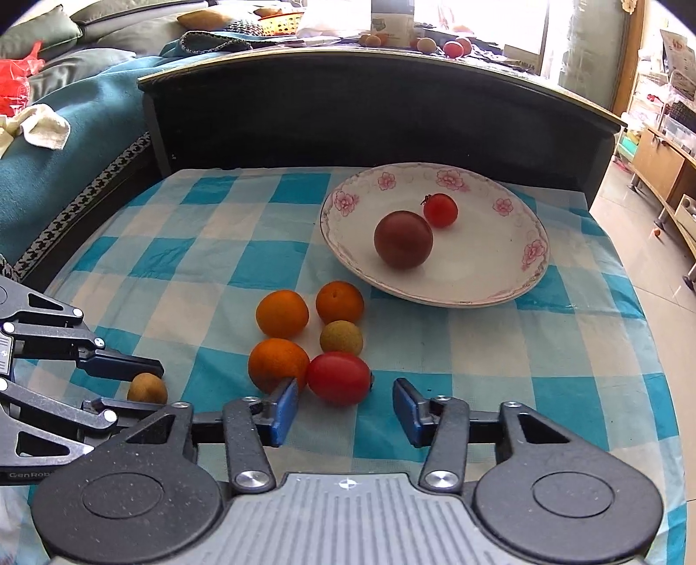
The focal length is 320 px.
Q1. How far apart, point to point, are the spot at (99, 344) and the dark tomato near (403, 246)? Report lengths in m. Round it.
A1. 0.21

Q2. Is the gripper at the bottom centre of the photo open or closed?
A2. The gripper at the bottom centre is open.

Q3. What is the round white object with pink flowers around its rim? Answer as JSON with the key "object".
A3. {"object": "plate"}

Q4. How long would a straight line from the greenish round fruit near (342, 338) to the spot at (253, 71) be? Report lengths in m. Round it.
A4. 0.33

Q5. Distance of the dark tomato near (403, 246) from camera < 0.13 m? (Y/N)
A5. N

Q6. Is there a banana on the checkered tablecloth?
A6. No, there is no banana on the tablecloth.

